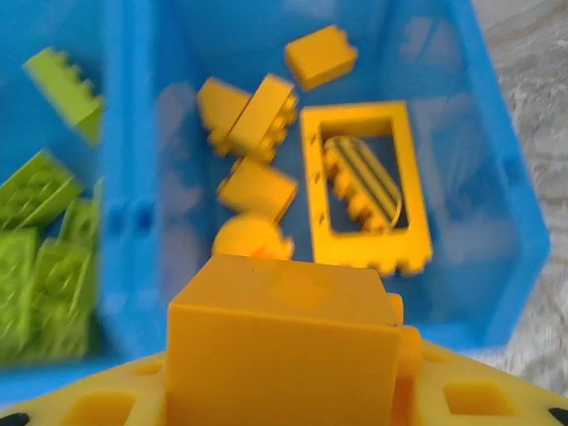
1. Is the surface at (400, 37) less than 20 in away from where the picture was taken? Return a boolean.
True
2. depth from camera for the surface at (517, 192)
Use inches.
6 in.
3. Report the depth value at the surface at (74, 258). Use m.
0.22 m.
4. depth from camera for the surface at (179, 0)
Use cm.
24 cm.
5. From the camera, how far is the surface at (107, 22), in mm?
182 mm.
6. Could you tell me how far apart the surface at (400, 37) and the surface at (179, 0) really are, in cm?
13 cm.
